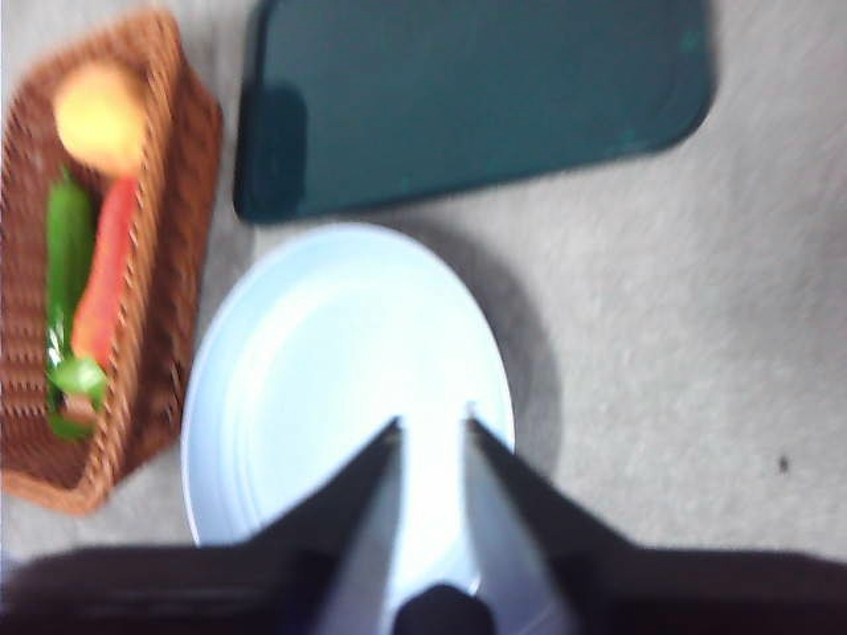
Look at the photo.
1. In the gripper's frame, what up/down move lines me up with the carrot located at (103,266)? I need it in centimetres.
3.0 cm down
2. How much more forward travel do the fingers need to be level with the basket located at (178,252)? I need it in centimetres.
About 22.3 cm
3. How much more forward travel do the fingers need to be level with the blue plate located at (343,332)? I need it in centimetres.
About 18.6 cm
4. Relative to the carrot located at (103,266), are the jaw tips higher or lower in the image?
Lower
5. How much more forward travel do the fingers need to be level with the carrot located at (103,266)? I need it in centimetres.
About 24.2 cm
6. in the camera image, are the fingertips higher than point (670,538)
Yep
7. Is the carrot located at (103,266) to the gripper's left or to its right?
Left
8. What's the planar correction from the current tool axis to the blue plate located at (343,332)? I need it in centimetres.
4.8 cm left; 5.0 cm down
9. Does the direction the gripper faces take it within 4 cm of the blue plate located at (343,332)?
Nope
